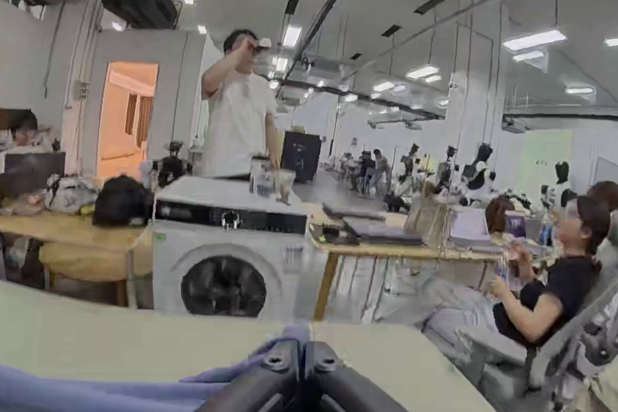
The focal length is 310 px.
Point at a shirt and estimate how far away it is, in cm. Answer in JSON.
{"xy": [236, 131], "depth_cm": 158.6}
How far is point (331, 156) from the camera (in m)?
7.838
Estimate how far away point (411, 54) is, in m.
7.186
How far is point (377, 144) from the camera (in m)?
7.572
